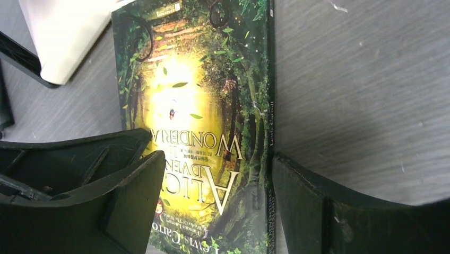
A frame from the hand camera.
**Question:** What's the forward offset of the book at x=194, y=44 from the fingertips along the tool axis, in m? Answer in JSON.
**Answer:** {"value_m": 0.06}

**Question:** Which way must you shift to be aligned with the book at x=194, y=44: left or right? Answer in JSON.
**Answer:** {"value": "left"}

